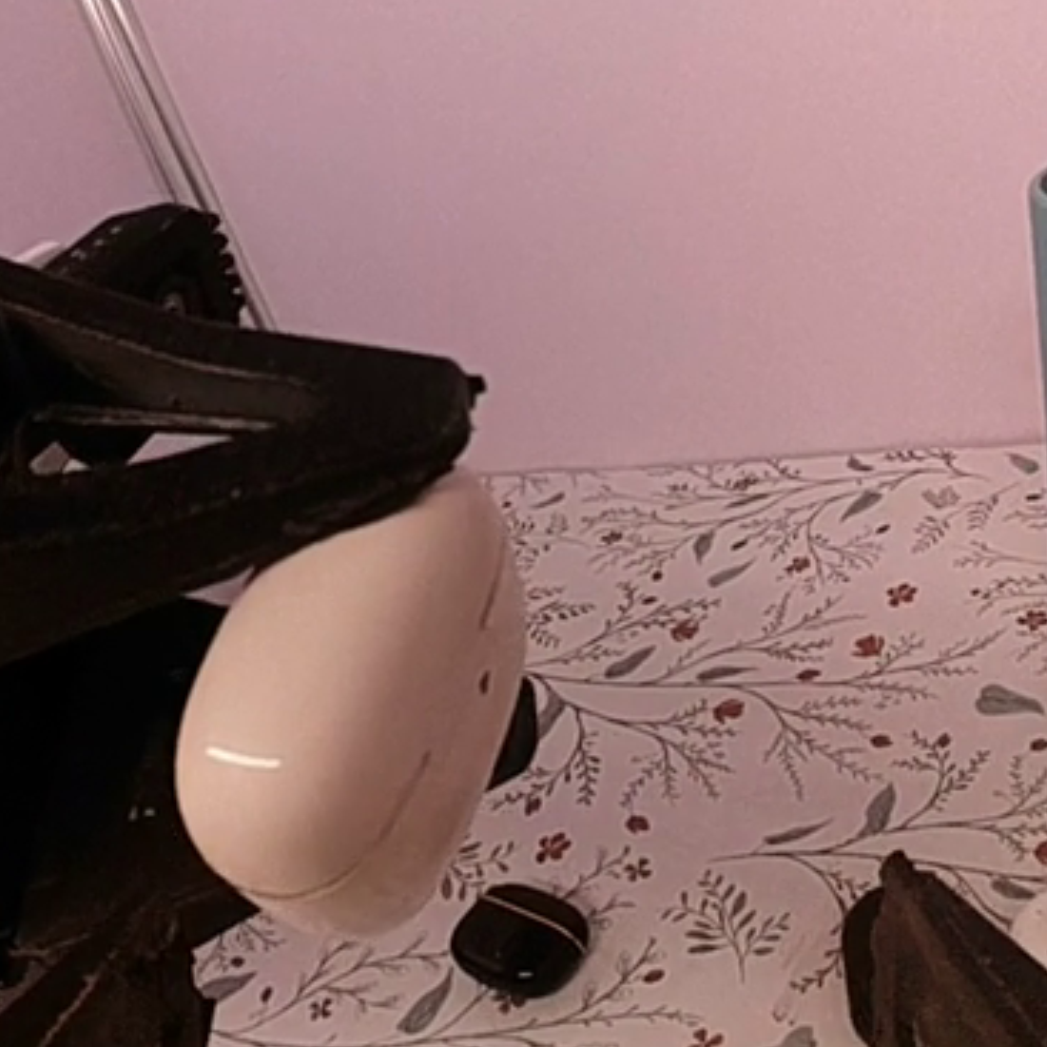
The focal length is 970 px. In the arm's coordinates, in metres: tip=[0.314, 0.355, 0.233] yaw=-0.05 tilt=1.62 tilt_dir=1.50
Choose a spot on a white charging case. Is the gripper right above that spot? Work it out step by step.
White charging case: pixel (360, 677)
Going straight down, the gripper lands at: (533, 939)
Error right in the picture ≈ -0.002 m
Error up in the picture ≈ 0.003 m
Picture right, in the arm's axes = (cos(yaw), sin(yaw)) = (cos(-0.05), sin(-0.05)) = (0.999, -0.050)
Picture up, in the arm's axes = (-sin(yaw), cos(yaw)) = (0.050, 0.999)
Move = error right × picture right + error up × picture up = -0.002 × (0.999, -0.050) + 0.003 × (0.050, 0.999) = (-0.002, 0.003) m
New position = tip + move = (0.314, 0.355) + (-0.002, 0.003) = (0.312, 0.358) m
Length of the move = √((-0.002)² + 0.003²) = 0.004 m
Lined up (within 0.02 m)? 0.004 < 0.02, so yes
